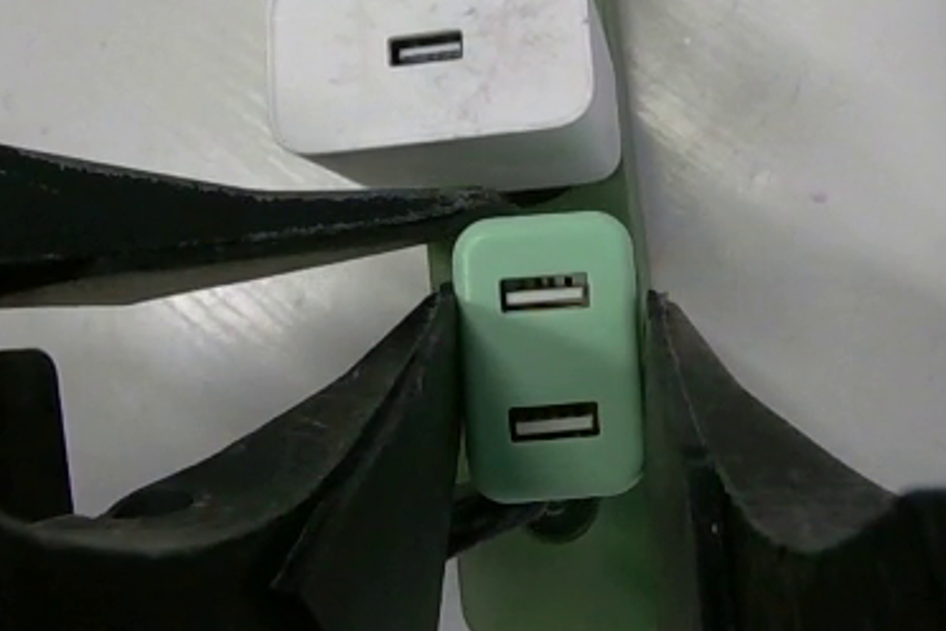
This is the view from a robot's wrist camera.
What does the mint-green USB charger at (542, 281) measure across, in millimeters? I'd say 20 mm.
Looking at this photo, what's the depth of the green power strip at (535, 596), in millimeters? Somewhere near 206 mm.
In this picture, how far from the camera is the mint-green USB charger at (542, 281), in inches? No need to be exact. I'd estimate 6 in.
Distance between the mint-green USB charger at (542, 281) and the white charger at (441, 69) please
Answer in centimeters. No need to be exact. 4 cm or so.
